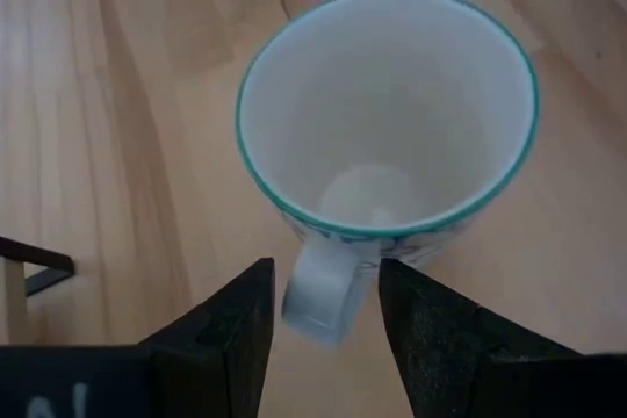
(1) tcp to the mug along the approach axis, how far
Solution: 5.5 cm.
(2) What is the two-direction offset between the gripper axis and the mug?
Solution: Right 2.3 cm, up 4.3 cm.
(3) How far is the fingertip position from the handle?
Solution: 0.5 cm.
